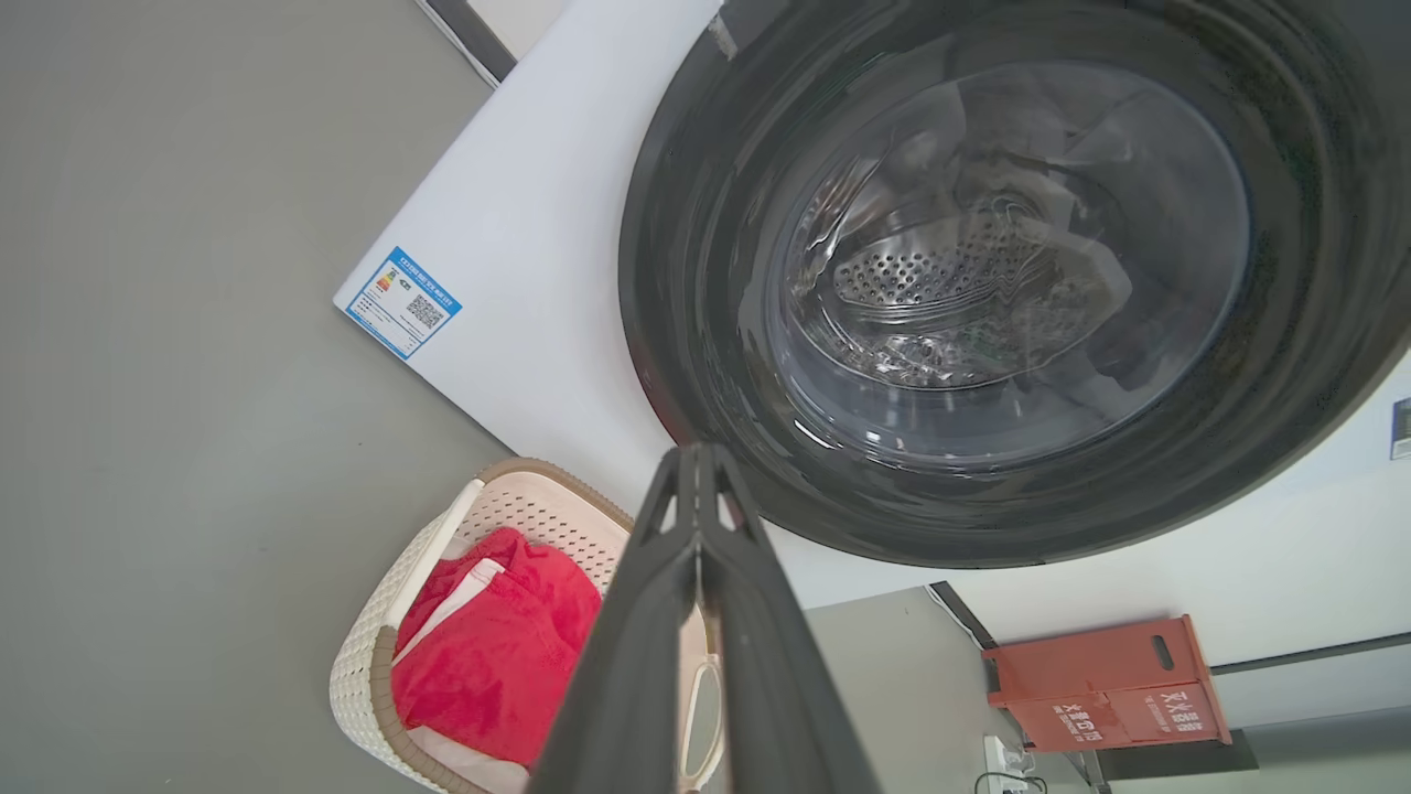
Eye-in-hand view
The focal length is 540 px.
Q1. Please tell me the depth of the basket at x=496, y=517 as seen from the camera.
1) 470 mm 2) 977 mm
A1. 1

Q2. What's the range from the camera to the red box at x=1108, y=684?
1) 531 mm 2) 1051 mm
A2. 2

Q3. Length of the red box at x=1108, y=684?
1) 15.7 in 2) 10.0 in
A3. 1

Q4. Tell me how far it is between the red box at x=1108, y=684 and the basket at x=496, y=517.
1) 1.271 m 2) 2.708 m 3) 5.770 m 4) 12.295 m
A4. 1

